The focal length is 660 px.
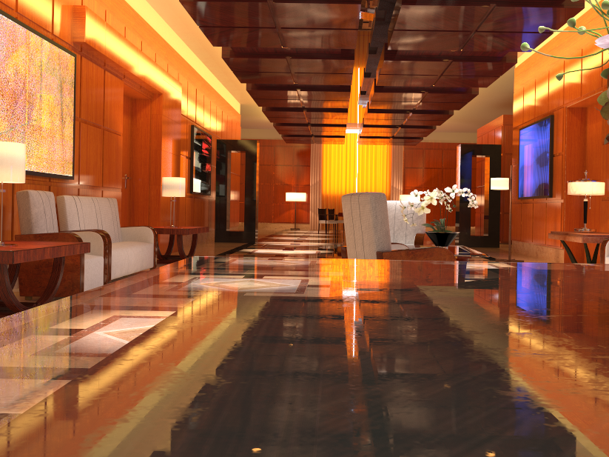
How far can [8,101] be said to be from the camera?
20.2 feet

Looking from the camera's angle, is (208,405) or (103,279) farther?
(103,279)

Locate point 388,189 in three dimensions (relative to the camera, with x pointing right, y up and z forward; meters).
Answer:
(3.53, 1.61, 27.24)

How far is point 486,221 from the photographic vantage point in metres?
15.9

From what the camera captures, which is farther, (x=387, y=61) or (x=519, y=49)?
(x=387, y=61)

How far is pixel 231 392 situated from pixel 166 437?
7cm

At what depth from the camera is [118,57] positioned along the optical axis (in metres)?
8.86

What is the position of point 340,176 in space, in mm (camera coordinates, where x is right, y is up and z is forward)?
(1517, 2162, 27263)

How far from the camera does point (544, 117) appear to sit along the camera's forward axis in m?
11.8

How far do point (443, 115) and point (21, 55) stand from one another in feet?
38.7

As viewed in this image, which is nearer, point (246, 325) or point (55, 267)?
point (246, 325)

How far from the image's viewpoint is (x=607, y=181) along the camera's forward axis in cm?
902

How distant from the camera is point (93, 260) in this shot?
6.09 m

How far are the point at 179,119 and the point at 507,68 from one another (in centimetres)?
598

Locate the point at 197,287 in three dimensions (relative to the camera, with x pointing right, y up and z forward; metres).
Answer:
(-0.12, -0.07, 0.76)

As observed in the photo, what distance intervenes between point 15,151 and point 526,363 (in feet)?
15.9

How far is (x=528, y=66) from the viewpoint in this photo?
12960 millimetres

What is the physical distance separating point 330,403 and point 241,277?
1.90 ft

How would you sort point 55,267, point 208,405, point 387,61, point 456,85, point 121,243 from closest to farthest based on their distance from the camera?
1. point 208,405
2. point 55,267
3. point 121,243
4. point 387,61
5. point 456,85

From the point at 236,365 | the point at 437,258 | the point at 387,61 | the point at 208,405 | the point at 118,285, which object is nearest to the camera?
the point at 208,405

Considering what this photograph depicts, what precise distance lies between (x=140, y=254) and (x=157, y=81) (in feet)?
13.1

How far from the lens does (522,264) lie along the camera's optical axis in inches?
46.9

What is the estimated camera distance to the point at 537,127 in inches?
476
